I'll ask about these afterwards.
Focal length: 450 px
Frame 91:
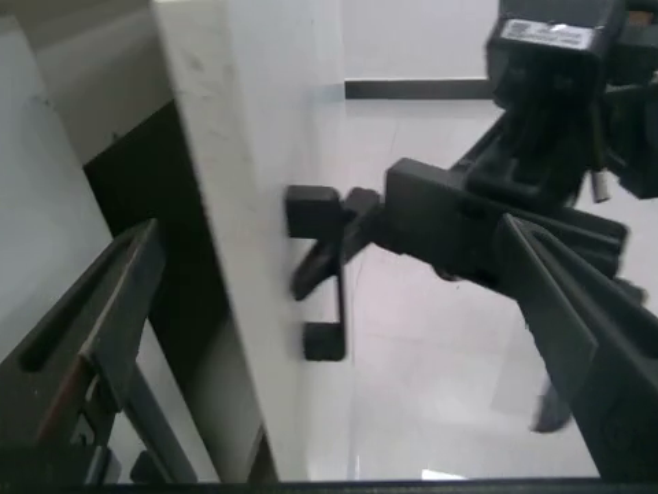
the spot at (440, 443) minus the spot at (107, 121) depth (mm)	607
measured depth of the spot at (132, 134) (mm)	162
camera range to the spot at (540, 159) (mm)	209
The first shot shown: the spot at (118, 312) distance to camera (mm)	88
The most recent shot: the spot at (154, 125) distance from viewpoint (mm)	173
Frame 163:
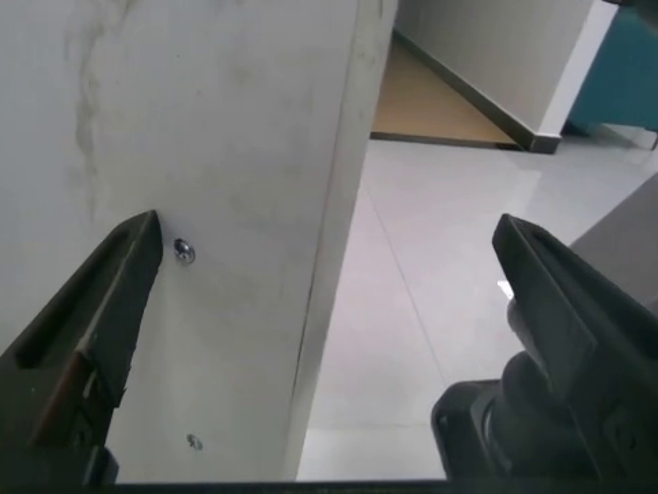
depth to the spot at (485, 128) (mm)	2139
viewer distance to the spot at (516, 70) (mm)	2099
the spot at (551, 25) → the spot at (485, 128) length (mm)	467
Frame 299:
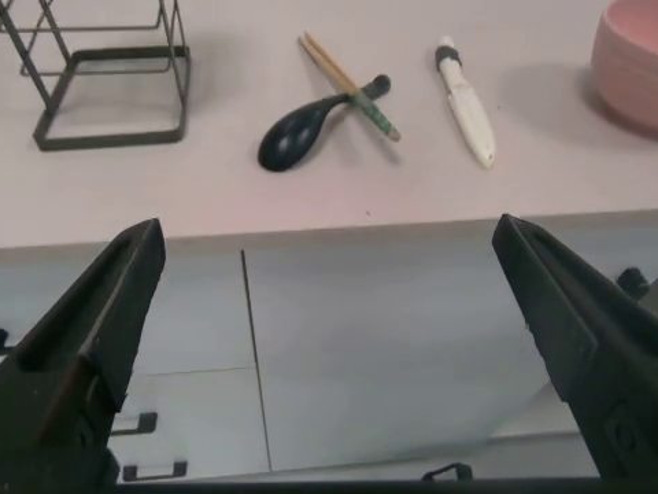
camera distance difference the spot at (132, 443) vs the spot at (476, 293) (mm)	227
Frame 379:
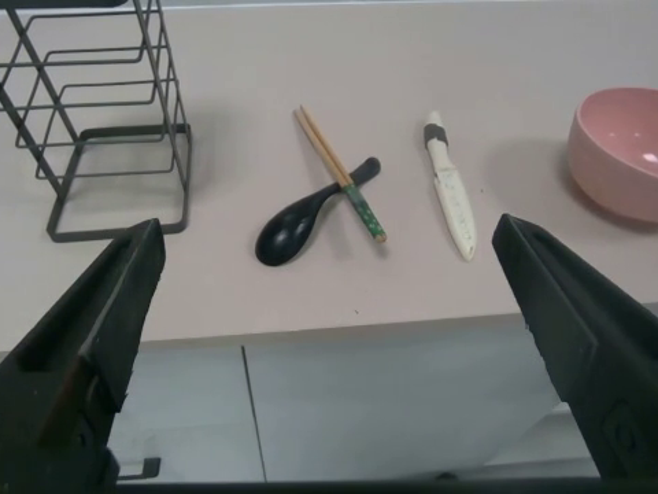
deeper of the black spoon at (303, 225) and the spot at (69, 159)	spot at (69, 159)
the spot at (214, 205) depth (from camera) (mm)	406
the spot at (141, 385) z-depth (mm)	403
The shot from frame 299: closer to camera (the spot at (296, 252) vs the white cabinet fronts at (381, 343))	spot at (296, 252)
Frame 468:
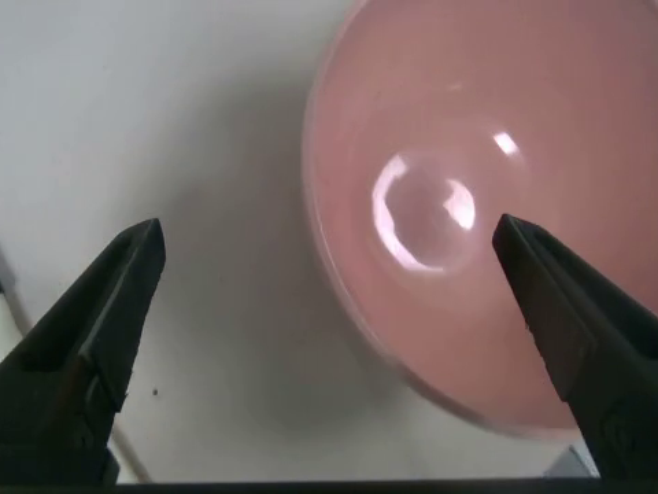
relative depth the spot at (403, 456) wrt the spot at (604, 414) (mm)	98
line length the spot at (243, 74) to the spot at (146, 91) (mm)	41
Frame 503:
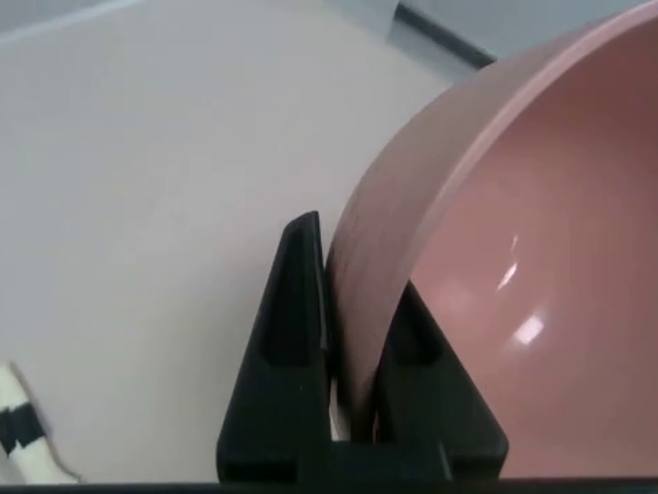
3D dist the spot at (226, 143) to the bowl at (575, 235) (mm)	367
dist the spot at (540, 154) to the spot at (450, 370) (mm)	95
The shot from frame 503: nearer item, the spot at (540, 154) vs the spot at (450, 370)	spot at (450, 370)
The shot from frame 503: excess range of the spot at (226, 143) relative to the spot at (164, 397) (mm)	155
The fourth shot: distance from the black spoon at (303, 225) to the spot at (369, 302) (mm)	80
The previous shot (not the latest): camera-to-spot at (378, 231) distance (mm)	183
